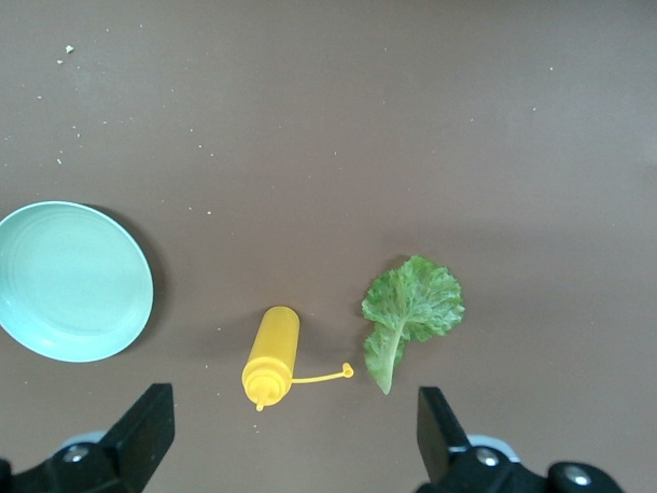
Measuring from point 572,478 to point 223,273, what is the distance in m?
0.457

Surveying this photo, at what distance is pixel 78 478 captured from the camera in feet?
0.315

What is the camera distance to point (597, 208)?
0.504 m

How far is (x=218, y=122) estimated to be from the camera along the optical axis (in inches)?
18.49

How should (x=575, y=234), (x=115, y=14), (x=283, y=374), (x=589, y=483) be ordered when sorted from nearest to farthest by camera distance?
(x=589, y=483) < (x=283, y=374) < (x=115, y=14) < (x=575, y=234)

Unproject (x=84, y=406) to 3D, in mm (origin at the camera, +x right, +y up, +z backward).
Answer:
(-326, -214, -552)

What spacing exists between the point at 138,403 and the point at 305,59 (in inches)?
16.34

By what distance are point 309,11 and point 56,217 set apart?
37.1cm

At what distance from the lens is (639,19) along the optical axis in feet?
1.499

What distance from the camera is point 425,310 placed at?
50.9cm

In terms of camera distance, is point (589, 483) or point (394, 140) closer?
point (589, 483)

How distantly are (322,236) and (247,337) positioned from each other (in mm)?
164

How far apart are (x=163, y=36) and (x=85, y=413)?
48.9 cm

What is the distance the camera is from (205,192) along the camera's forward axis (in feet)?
1.600

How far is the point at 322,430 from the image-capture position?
569 mm

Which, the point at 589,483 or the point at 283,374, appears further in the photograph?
the point at 283,374

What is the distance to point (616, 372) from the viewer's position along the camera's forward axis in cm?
55.9

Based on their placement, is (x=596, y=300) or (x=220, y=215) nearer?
(x=220, y=215)

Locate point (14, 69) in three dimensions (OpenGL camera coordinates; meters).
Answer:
(-0.345, 0.195, -0.451)

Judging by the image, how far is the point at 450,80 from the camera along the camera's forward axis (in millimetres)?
466

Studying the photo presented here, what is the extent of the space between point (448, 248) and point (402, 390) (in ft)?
0.661

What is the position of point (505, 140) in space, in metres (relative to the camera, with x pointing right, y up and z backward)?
(0.206, 0.123, -0.483)

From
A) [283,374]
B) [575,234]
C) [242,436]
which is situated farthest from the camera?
[242,436]
